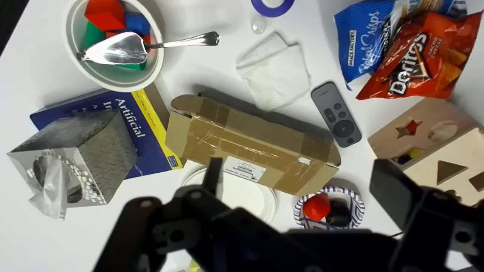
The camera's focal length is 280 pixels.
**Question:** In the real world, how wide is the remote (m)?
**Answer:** 0.046

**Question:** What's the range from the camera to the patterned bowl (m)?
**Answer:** 0.580

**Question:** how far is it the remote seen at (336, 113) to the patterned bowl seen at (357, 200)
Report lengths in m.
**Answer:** 0.202

